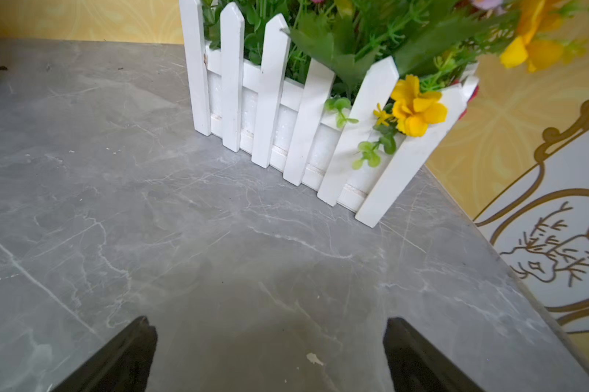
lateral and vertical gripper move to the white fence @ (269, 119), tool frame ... 0.2 cm to the right / 4.5 cm up
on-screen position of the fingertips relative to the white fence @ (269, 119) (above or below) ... below
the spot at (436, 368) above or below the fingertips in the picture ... below
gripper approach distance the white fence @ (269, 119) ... 14.8 cm
